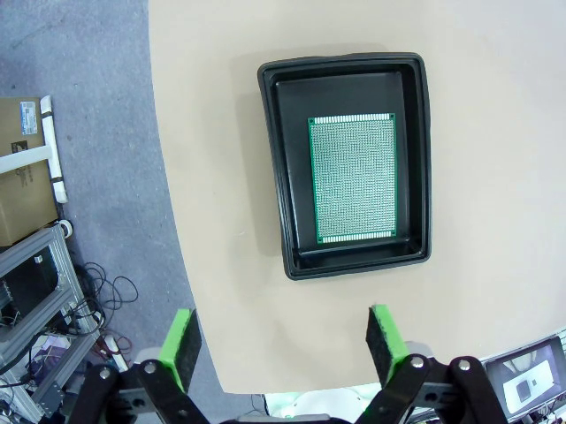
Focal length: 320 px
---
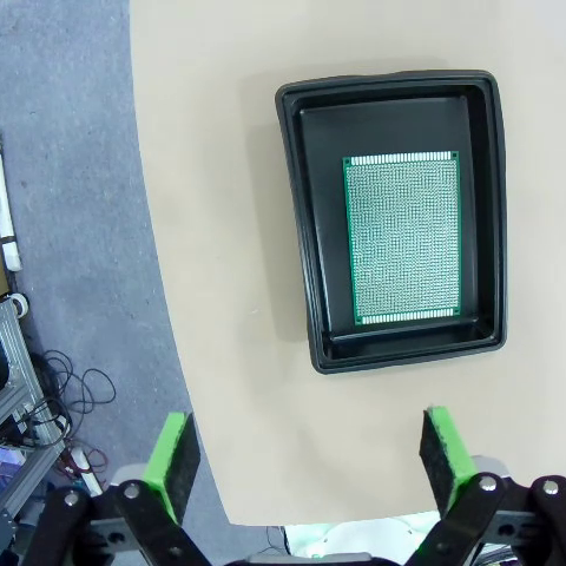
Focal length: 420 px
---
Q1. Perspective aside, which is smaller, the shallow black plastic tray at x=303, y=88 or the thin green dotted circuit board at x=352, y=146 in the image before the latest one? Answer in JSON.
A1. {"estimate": "thin green dotted circuit board"}

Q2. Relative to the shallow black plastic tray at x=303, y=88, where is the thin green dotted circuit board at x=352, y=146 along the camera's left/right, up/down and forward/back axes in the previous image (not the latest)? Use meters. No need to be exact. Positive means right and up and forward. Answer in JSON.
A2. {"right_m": 0.04, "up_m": -0.05, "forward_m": 0.02}

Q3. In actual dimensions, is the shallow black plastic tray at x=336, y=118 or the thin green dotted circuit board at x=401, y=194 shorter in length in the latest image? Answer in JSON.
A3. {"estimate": "thin green dotted circuit board"}

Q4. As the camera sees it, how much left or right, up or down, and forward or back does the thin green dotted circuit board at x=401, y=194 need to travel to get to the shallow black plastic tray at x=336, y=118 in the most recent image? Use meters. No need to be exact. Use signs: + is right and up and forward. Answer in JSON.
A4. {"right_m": -0.04, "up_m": 0.05, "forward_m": -0.02}

